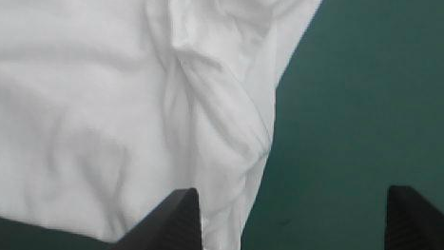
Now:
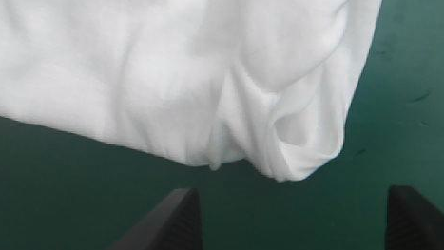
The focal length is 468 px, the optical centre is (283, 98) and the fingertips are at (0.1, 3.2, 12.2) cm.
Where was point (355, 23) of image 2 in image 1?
[250, 180]
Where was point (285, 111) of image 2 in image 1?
[211, 229]
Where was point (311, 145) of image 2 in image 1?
out of view
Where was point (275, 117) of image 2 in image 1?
[205, 232]
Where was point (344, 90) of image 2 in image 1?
[241, 218]
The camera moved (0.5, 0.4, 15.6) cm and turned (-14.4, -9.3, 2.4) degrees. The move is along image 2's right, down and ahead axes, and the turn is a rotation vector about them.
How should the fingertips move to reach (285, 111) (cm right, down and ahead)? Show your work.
Match in image 1: (211, 229)
Lens distortion: small
Corrected for the turn = (211, 229) rotated by (14.4, 9.3, -2.4) degrees = (292, 108)
Parallax in x = 292 - 285 = 7 px, too small to triangulate
Estimated depth ~ 17.4 cm
Right of the camera = (x - centre x) * depth / focal length = (285 - 283) * 17.4 / 468 = 0.1 cm
Down from the camera = (y - centre y) * depth / focal length = (111 - 98) * 17.4 / 468 = 0.5 cm
Offset = (right, down, depth) - fingertips = (0.1, 0.5, 17.4) - (0.1, 3.2, 12.2) = (0.0, -2.7, 5.2) cm
Between the fingers? no
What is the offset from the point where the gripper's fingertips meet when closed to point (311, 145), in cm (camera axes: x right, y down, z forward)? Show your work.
Match in image 1: out of view, so can't triangulate
Estimated depth ~ 17.8 cm
Right of the camera = (x - centre x) * depth / focal length = (311 - 283) * 17.8 / 468 = 1.1 cm
Down from the camera = (y - centre y) * depth / focal length = (145 - 98) * 17.8 / 468 = 1.8 cm
Offset = (right, down, depth) - fingertips = (1.1, 1.8, 17.8) - (0.1, 3.2, 12.2) = (1.0, -1.4, 5.6) cm
Between the fingers? no
